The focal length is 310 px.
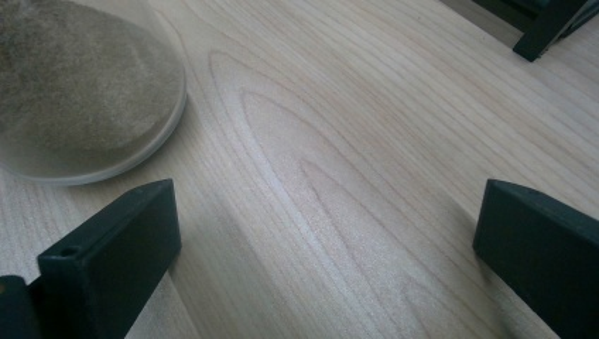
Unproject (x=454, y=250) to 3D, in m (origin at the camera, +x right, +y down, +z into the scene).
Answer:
(0.045, 0.024, 0.089)

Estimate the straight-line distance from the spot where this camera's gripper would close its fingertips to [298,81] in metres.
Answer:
0.043

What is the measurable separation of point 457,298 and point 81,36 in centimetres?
12.6

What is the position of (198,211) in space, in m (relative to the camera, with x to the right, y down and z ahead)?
(-0.031, 0.013, 0.095)

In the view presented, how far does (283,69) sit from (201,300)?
0.289 ft

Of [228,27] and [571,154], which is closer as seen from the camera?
[571,154]

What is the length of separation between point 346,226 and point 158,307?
5.7 centimetres

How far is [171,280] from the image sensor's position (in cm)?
8.6

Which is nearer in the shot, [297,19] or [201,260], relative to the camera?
[201,260]

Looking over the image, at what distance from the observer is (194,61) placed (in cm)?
12.7

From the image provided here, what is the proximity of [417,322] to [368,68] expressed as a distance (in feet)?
0.301

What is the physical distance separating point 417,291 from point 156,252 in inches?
2.68

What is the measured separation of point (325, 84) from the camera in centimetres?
12.0

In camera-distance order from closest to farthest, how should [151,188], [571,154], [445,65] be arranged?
[151,188]
[571,154]
[445,65]

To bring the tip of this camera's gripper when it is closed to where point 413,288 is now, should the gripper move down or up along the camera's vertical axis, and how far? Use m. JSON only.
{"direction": "down", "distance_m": 0.026}

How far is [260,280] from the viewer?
0.280 ft

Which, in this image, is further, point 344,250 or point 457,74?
point 457,74

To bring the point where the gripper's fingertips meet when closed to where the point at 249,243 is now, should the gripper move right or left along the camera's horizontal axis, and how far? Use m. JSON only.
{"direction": "left", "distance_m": 0.023}

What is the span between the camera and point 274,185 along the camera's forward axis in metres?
0.099

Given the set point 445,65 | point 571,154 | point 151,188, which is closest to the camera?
point 151,188

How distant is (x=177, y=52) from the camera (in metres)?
0.129

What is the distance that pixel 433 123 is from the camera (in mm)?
110

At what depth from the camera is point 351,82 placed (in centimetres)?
12.0

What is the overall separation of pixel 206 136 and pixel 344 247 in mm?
60

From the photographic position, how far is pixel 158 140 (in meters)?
0.096

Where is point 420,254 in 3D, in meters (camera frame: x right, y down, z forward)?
(0.035, 0.025, 0.088)

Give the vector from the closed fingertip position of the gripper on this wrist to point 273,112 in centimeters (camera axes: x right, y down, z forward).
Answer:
(-1.8, -2.8, 0.1)
